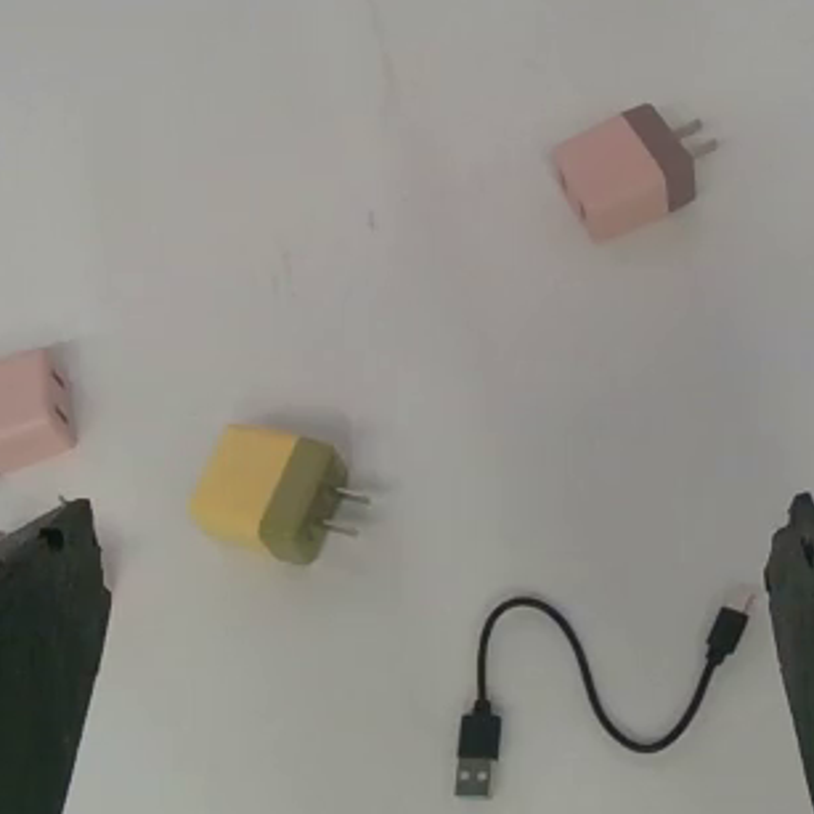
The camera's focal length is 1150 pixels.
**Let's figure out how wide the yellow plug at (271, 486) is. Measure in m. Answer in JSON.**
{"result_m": 0.050}

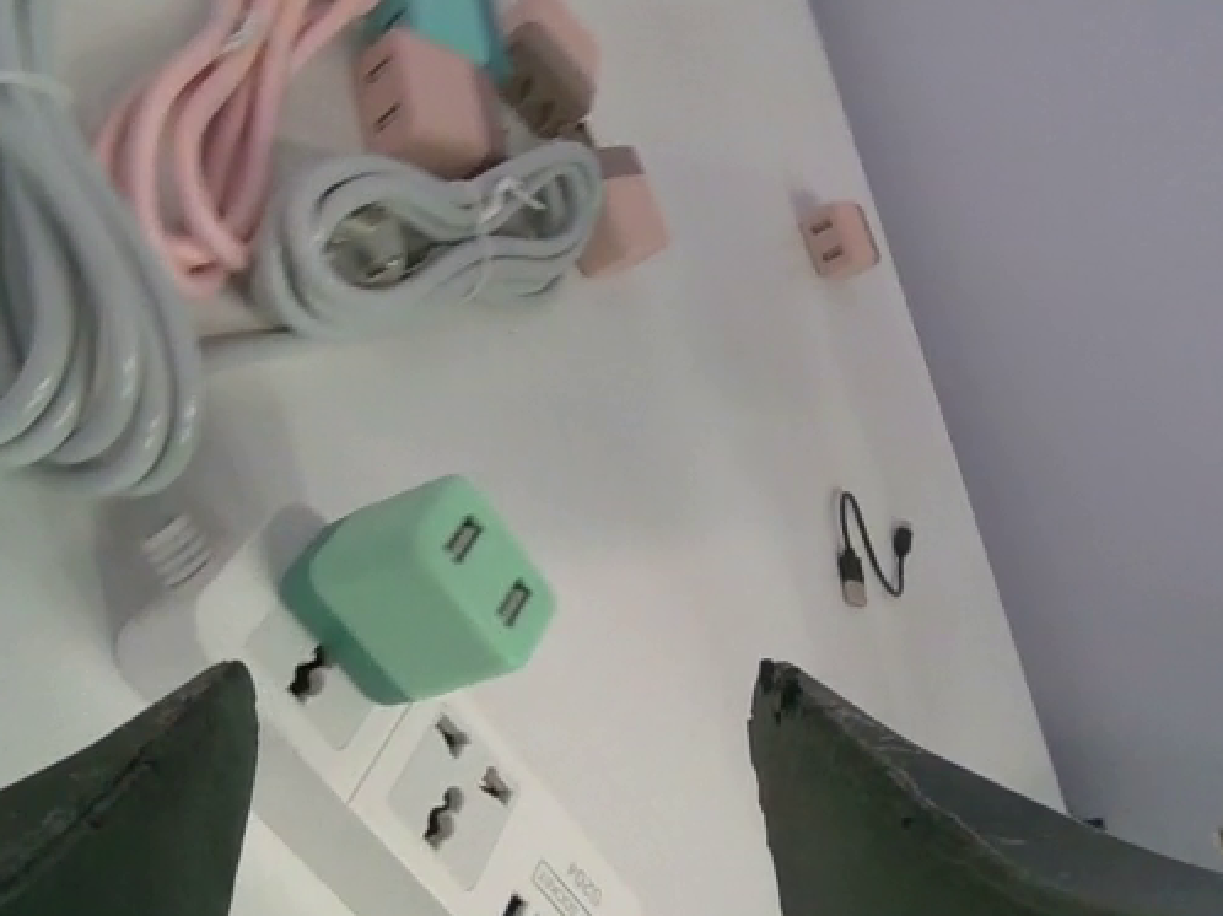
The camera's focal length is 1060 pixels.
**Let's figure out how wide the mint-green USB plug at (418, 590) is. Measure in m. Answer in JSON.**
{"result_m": 0.050}

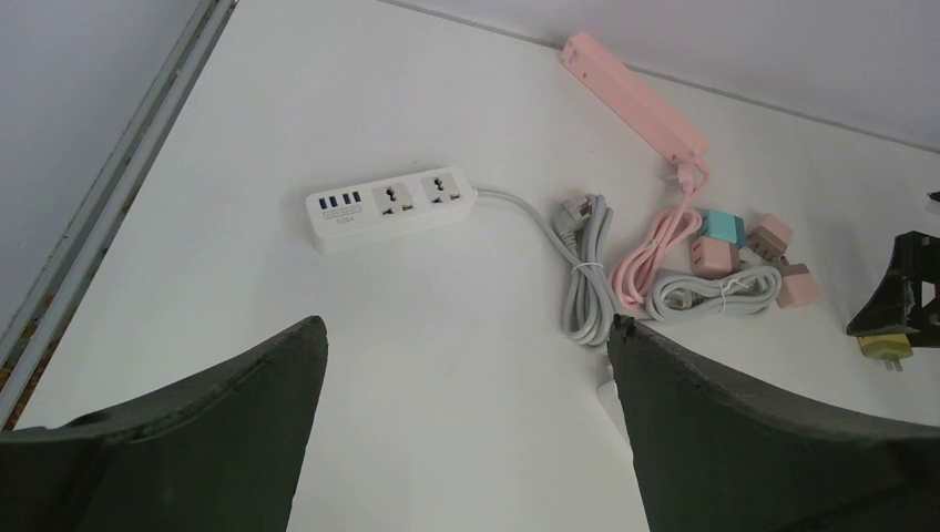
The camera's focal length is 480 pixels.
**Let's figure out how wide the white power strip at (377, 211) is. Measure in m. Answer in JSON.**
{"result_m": 0.055}

